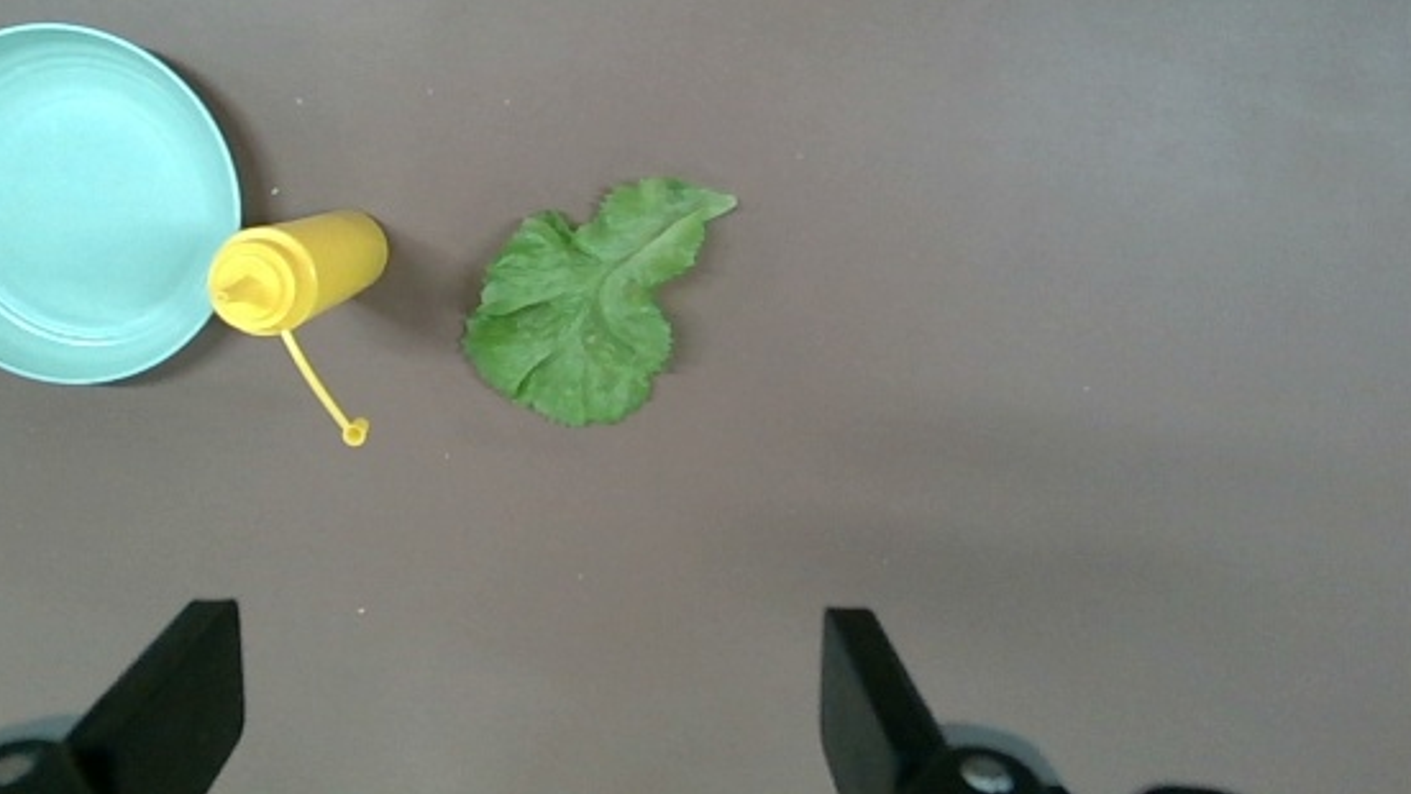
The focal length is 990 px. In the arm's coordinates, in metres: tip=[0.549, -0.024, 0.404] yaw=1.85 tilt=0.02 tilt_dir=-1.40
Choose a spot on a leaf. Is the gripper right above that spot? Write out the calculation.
Leaf: pixel (567, 334)
Spot straight below the gripper: (596, 296)
Error right in the image ≈ -0.017 m
Error up in the image ≈ -0.022 m
Image right, in the arm's axes = (cos(yaw), sin(yaw)) = (cos(1.85), sin(1.85)) = (-0.276, 0.961)
Image up, in the arm's axes = (-sin(yaw), cos(yaw)) = (-0.961, -0.276)
Move = error right · image right + error up · image up = -0.017 · (-0.276, 0.961) + (-0.022) · (-0.961, -0.276) = (0.026, -0.010) m
Goal = tip + move = (0.549, -0.024) + (0.026, -0.010) = (0.575, -0.034) m
Distance to move = √(0.026² + (-0.010)²) = 0.028 m
Lined up (within 0.02 m)? 0.028 ≥ 0.02, so no
